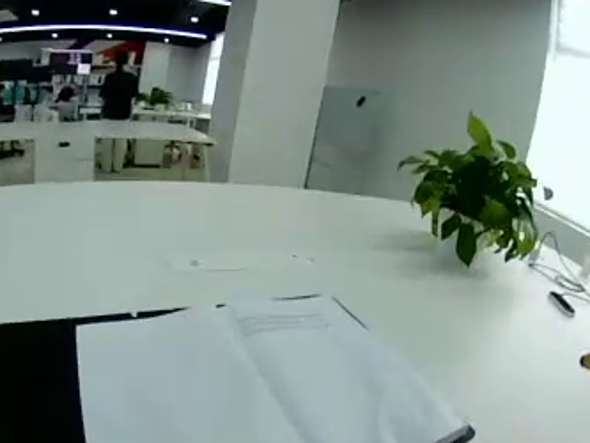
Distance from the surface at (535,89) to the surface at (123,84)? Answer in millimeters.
I'd say 4174 millimeters.

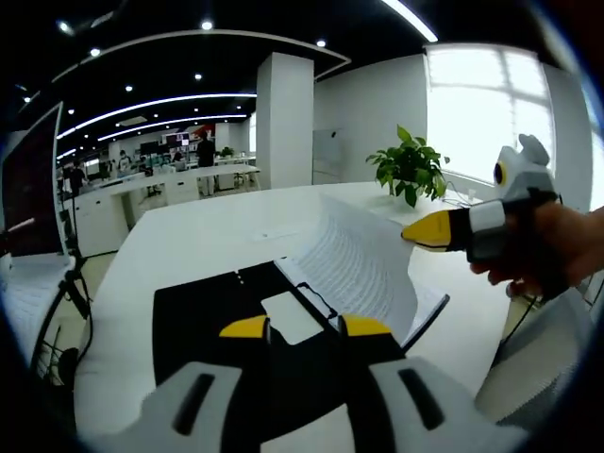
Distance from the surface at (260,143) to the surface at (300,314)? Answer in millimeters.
I'd say 3012 millimeters.

